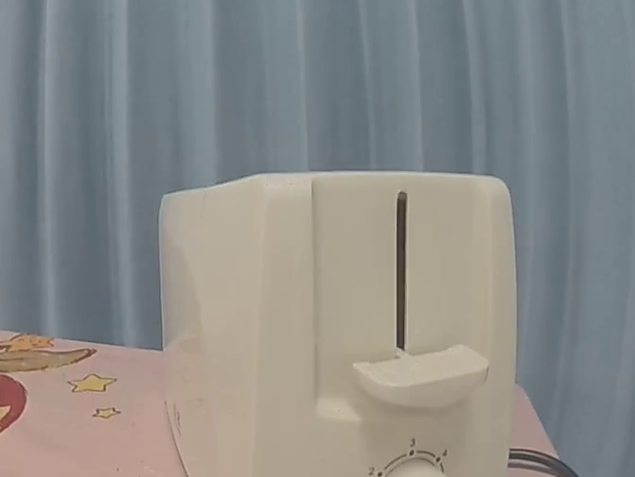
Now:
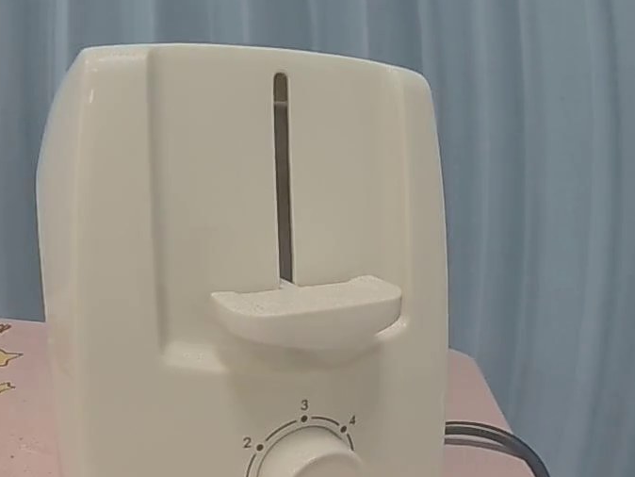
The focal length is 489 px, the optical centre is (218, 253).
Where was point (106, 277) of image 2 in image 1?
[277, 353]
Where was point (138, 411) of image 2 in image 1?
[295, 450]
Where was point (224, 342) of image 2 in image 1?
[357, 398]
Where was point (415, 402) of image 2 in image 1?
[489, 436]
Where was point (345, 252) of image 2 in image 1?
[443, 326]
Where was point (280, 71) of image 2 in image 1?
[402, 190]
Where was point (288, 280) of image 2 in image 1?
[403, 349]
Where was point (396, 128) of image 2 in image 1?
[484, 229]
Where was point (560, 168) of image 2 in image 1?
[603, 194]
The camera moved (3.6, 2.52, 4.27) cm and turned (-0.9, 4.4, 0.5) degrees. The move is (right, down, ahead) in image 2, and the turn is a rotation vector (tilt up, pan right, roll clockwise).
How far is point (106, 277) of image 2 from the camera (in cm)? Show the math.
Match in image 1: (277, 353)
Lens distortion: small
With the camera's turn undone = (277, 353) rotated by (0.9, -4.4, -0.5) degrees = (240, 344)
Shift in x = 240 - 106 = 134 px
Pixels from centre = 240 - 218 = 22 px
Depth = (focal length × move right - pixels from centre × move ahead) / shift = (489 × 3.6 - 22 × 4.27) / 134 = (1760.4 - 93.94) / 134 = 1666.46 / 134 = 12.4 cm
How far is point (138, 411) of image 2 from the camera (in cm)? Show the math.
Match in image 1: (295, 450)
Lens distortion: too large to triangulate
Depth ≈ 12.5 cm
